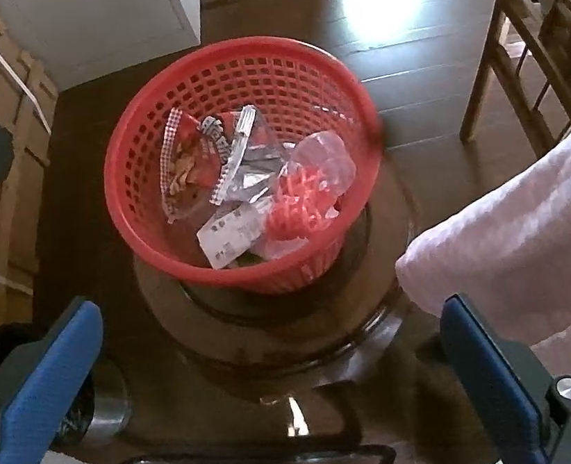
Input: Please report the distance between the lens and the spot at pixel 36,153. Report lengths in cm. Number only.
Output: 100.8
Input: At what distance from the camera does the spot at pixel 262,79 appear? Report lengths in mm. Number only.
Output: 363
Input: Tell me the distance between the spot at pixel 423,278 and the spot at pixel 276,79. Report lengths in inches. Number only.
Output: 8.4
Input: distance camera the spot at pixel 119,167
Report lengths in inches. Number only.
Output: 12.4
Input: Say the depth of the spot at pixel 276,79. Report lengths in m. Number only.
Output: 0.359
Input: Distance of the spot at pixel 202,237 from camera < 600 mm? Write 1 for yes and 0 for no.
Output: 1
